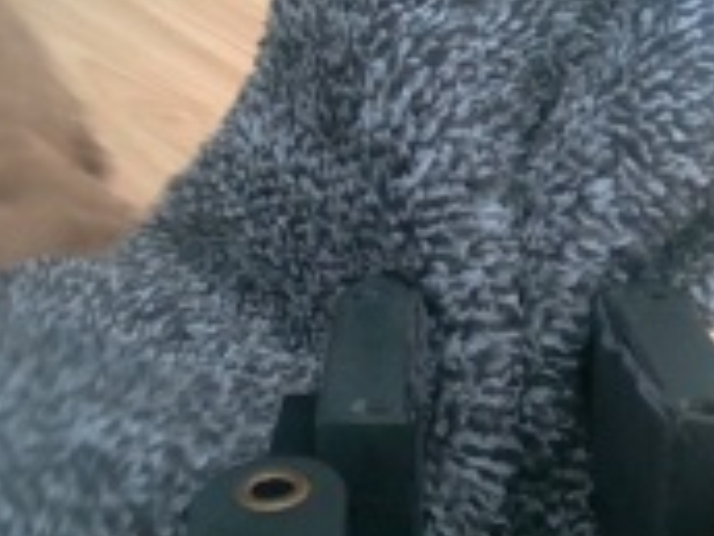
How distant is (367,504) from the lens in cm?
7.4

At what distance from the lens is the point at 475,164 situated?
9.5 centimetres

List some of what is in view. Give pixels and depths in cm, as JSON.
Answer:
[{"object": "grey sock", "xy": [525, 64], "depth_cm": 9.9}]

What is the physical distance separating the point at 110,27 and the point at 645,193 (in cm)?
36.1

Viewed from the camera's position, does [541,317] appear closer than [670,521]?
No

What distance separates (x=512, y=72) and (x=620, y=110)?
0.012 metres

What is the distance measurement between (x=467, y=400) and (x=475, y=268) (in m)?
0.014

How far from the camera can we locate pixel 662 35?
0.097m

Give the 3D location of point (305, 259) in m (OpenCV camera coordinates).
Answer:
(-0.006, -0.001, 0.105)

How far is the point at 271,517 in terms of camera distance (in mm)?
65

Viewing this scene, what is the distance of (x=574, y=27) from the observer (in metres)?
0.099

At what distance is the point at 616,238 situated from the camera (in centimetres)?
9.4

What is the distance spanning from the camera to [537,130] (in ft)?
0.324

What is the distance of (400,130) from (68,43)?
0.342 m

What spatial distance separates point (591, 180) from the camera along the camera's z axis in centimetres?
9.5

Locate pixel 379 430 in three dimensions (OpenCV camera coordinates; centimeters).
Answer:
(0.2, 1.3, 7.3)
